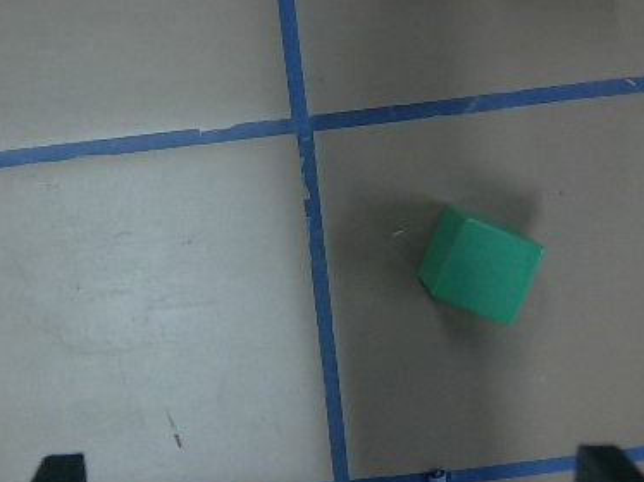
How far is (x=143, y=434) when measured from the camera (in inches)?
20.53

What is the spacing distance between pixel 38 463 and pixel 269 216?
22.2 centimetres

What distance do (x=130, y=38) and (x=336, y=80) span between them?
128mm

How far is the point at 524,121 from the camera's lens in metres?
0.495

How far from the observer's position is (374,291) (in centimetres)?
51.2

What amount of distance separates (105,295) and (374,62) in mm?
221

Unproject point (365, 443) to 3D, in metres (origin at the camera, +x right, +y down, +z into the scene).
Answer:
(0.028, 0.131, 0.533)

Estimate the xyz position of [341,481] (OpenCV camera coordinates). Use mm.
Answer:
(12, 156, 538)

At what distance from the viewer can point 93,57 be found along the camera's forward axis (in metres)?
0.468

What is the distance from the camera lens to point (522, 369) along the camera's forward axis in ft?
1.738

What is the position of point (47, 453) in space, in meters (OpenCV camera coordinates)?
(-0.179, 0.138, 0.520)

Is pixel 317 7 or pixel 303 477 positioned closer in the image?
pixel 317 7

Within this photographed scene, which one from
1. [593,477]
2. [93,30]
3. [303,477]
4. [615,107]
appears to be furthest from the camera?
[303,477]

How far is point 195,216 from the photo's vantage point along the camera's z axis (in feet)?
1.619

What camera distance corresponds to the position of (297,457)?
0.532 meters

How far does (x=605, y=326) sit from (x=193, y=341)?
0.262 meters

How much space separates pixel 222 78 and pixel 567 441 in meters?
0.322

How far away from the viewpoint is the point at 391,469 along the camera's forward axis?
538 mm

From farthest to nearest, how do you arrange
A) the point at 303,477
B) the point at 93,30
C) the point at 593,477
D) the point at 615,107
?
the point at 303,477 → the point at 615,107 → the point at 93,30 → the point at 593,477

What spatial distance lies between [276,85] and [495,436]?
26.7 centimetres

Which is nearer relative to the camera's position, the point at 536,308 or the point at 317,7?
the point at 317,7

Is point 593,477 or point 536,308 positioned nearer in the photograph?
point 593,477

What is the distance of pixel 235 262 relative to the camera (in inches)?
19.75
